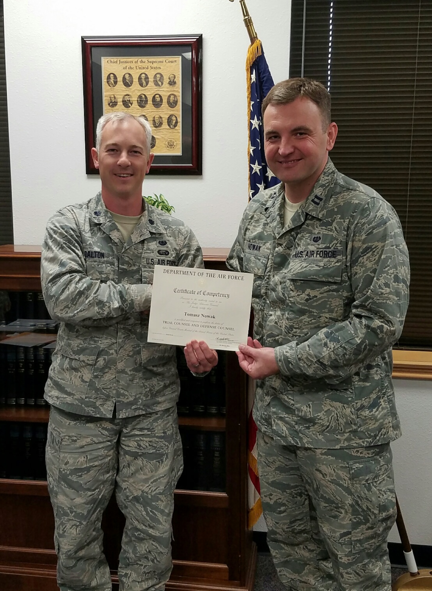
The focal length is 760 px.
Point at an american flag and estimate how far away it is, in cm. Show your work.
Location: (256, 185)
Edge pixels: (253, 525), (256, 43)
Size in pixels = √((256 - 253)² + (525 - 43)²) = 482 px
Real size ≈ 162.0 cm
Distance = focal length · real size / size in pixels = 760 · 162.0 / 482 = 255.4 cm
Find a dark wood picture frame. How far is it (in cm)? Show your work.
Location: (187, 92)
Edge pixels: (104, 37), (201, 167)
Size in pixels = √((201 - 104)² + (167 - 37)²) = 162 px
Real size ≈ 59.1 cm
Distance = focal length · real size / size in pixels = 760 · 59.1 / 162 = 277.3 cm
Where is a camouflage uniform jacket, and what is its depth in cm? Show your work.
Location: (325, 311)
Edge pixels: (328, 162), (333, 445)
Size in pixels = √((333 - 328)² + (445 - 162)²) = 283 px
Real size ≈ 75.0 cm
Distance = focal length · real size / size in pixels = 760 · 75.0 / 283 = 201.4 cm
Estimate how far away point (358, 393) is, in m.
2.000
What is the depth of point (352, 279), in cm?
197.8
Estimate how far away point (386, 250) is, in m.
1.924
